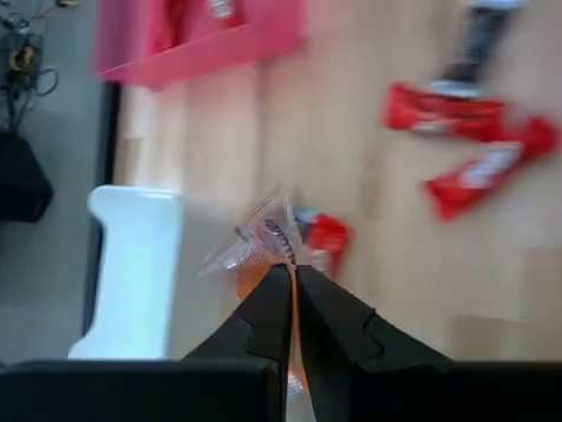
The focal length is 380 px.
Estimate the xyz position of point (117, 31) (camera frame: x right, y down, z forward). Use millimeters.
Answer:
(-201, -221, 454)

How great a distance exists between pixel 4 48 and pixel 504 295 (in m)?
3.422

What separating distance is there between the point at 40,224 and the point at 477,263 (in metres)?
2.529

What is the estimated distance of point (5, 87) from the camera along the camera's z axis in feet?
8.482

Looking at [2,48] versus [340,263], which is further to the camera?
[2,48]

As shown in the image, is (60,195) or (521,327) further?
(60,195)

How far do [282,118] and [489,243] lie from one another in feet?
0.667

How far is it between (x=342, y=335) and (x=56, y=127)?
2.634 metres

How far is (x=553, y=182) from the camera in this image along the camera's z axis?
25.0 centimetres

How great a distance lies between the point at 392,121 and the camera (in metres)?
0.299

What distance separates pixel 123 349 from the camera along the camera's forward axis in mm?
407

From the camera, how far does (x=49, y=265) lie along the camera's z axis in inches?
83.45

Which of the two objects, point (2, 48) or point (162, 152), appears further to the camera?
point (2, 48)

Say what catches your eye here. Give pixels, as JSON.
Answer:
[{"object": "orange sweet", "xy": [266, 242]}]

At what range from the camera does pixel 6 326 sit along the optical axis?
7.610 ft

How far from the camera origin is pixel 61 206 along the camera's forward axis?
2117 mm

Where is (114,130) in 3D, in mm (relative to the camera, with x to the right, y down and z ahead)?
(-223, -107, 494)

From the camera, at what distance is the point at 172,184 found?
1.420ft
